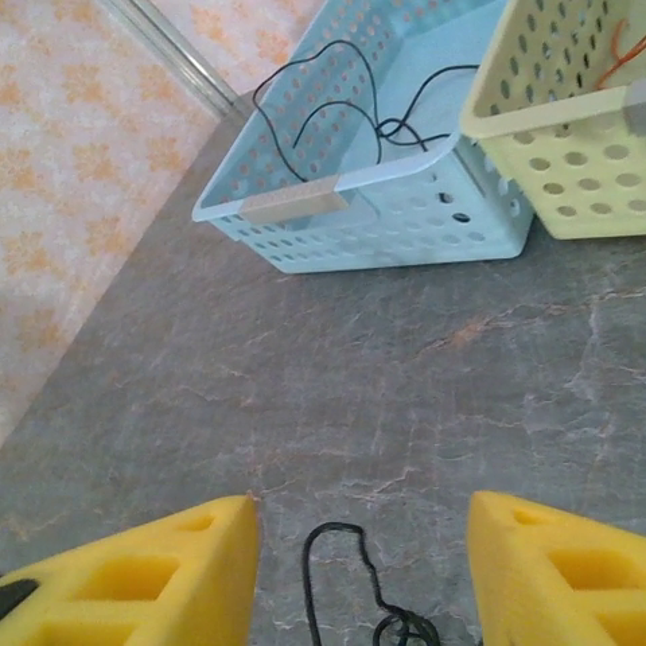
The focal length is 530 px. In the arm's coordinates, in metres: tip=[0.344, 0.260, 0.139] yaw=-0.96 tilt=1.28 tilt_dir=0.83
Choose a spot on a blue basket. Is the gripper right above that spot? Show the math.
Blue basket: pixel (420, 207)
Spot straight below the gripper: (587, 642)
Error right in the image ≈ -0.009 m
Error up in the image ≈ 0.172 m
Image right, in the arm's axes = (cos(yaw), sin(yaw)) = (cos(-0.96), sin(-0.96)) = (0.574, -0.819)
Image up, in the arm's axes = (-sin(yaw), cos(yaw)) = (0.819, 0.574)
Move = error right × image right + error up × image up = -0.009 × (0.574, -0.819) + 0.172 × (0.819, 0.574) = (0.136, 0.106) m
Goal = tip + move = (0.344, 0.260) + (0.136, 0.106) = (0.480, 0.366) m
Length of the move = √(0.136² + 0.106²) = 0.172 m
Lined up (within 0.02 m)? 0.172 ≥ 0.02, so no
